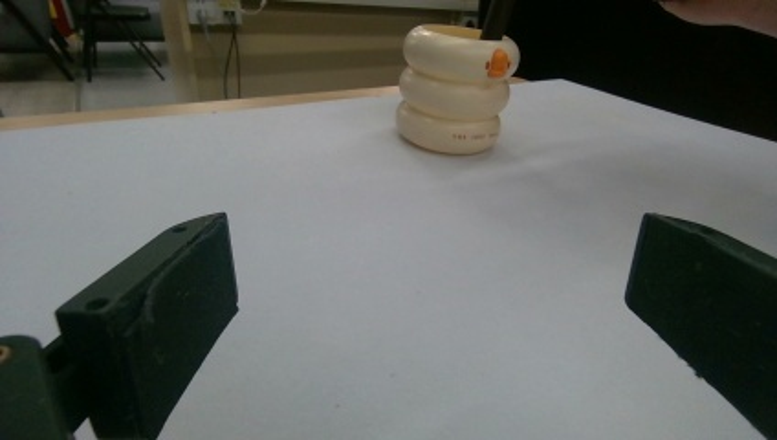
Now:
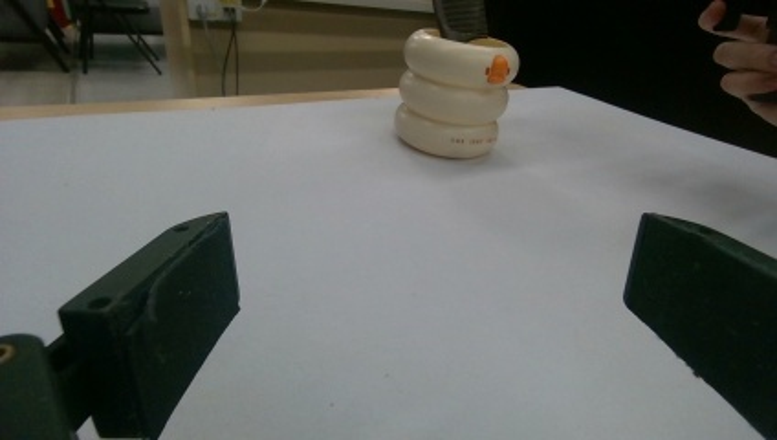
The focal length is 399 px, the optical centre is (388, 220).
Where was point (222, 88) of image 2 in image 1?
[224, 92]
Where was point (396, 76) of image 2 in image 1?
[397, 73]
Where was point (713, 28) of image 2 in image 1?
moved
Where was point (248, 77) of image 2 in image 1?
[249, 80]
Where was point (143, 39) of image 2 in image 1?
[145, 45]
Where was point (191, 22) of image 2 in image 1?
[192, 27]
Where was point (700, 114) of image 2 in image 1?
[707, 102]
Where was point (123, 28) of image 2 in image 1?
[125, 35]
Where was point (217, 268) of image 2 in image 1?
on the gripper
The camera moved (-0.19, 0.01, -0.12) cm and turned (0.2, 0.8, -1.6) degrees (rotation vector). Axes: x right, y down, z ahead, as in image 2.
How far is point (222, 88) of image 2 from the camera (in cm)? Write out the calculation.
In image 1: (224, 92)
Lens distortion: small
Corrected for the turn = (224, 92) rotated by (-0.2, -0.8, 1.6) degrees = (221, 88)
Parallax in x = 221 - 222 = -1 px, too small to triangulate
Depth ~ 148.3 cm
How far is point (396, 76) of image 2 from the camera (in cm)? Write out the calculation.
In image 1: (397, 73)
Lens distortion: small
Corrected for the turn = (397, 73) rotated by (-0.2, -0.8, 1.6) degrees = (395, 75)
Parallax in x = 395 - 396 = -1 px, too small to triangulate
Depth ~ 180.0 cm
